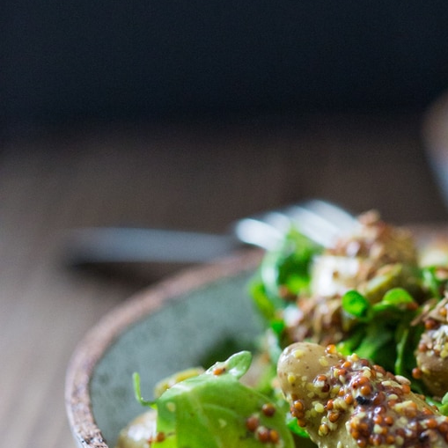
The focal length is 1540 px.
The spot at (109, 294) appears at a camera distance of 0.573 m.
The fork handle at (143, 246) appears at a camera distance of 0.585 m.
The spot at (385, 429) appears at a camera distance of 0.351 m.
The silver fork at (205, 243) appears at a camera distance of 0.581 m.
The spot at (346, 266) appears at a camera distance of 0.407 m.
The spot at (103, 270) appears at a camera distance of 0.590 m.
